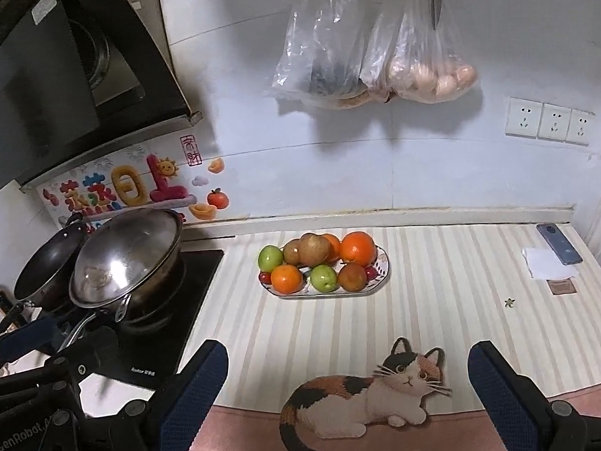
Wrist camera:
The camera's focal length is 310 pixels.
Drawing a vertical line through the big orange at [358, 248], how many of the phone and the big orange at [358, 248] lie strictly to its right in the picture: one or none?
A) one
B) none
A
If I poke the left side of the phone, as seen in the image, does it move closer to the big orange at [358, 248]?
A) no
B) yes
A
